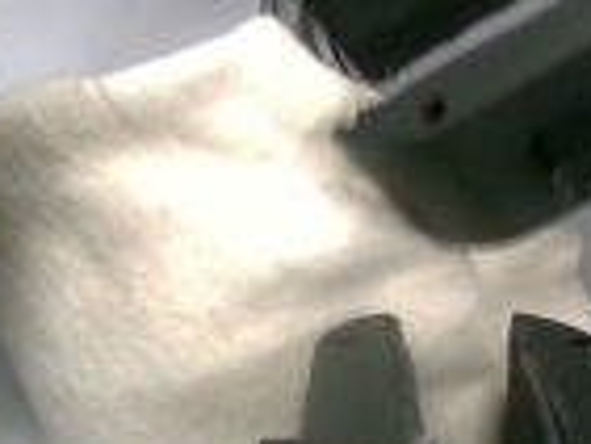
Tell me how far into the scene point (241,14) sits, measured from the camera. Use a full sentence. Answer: In camera coordinates, point (241,14) has a depth of 164 millimeters.
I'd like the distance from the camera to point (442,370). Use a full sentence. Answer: The estimated depth of point (442,370) from the camera is 93 millimeters.
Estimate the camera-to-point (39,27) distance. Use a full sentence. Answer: The z-distance from the camera to point (39,27) is 152 millimeters.
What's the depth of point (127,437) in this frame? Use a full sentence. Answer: In this image, the depth of point (127,437) is roughly 90 millimeters.
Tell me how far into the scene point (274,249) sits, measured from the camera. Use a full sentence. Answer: Measured from the camera, point (274,249) is 88 millimeters away.
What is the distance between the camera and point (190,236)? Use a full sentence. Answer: From the viewpoint of this photo, point (190,236) is 88 millimeters away.
